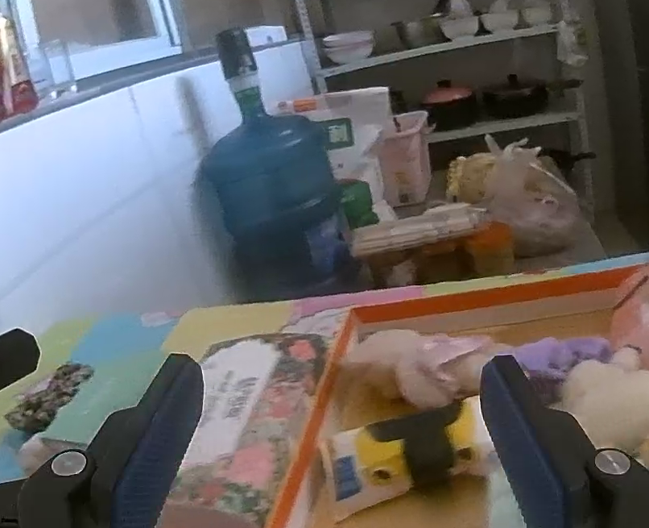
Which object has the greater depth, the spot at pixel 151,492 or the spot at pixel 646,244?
The spot at pixel 646,244 is further away.
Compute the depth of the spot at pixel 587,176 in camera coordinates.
About 1746 mm from the camera.
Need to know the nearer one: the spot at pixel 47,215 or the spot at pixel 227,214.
Should be the spot at pixel 47,215.
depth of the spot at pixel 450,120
Around 1817 mm.
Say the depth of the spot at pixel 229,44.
Looks like 910 mm.
